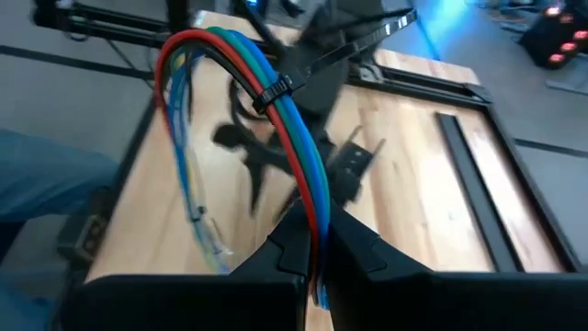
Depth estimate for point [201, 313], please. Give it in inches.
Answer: around 1.4 inches
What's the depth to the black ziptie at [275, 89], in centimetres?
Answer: around 8.1 centimetres
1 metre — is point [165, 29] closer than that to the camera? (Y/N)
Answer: Y
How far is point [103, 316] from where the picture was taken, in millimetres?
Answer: around 35 millimetres
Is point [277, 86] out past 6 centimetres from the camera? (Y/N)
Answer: Y
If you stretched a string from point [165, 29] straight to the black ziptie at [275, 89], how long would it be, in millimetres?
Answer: around 633 millimetres
